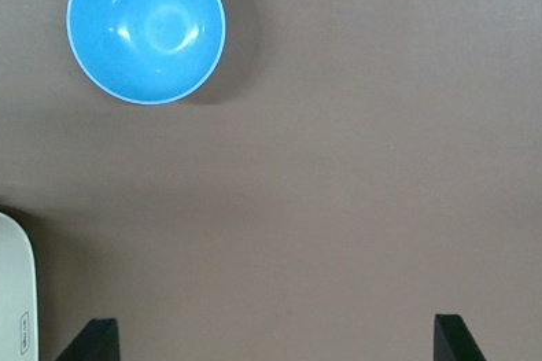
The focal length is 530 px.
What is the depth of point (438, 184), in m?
0.534
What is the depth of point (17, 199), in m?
0.530
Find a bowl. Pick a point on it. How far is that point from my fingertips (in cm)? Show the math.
Where the fingertips would meet: at (279, 326), depth ≈ 16.4 cm
Bowl: at (146, 10), depth ≈ 48.8 cm
Ahead = object depth − fingertip depth = 48.8 − 16.4 = 32.4 cm
Right of the fingertips ≈ -14.3 cm
Down from the fingertips ≈ -16.8 cm
Straight-line distance = √(ahead² + right² + down²) = √(32.4² + (-14.3)² + (-16.8)²) = 39.2 cm
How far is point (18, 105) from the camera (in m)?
0.514
